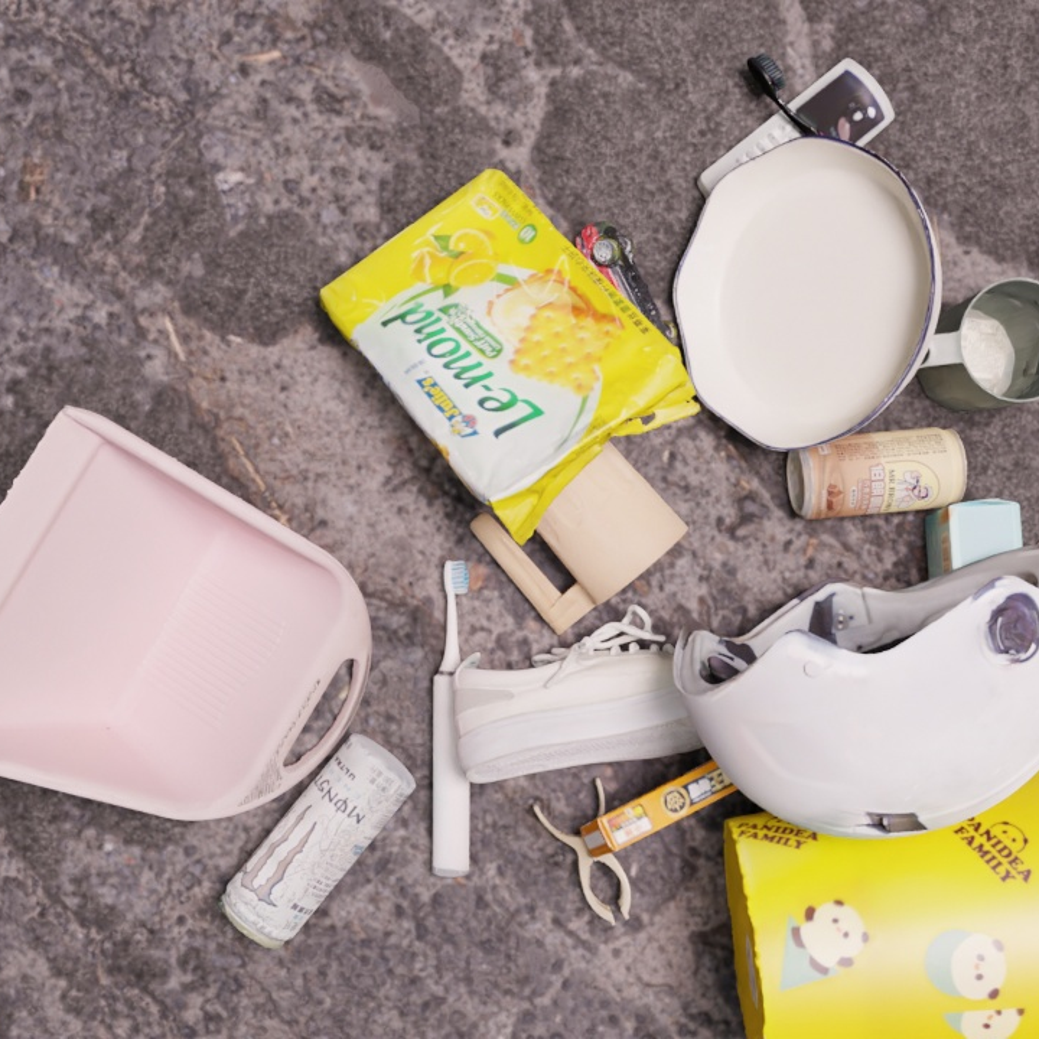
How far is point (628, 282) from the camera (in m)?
0.914
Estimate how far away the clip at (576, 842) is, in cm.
94.2
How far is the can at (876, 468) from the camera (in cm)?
94.6
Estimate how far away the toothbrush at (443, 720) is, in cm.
93.6
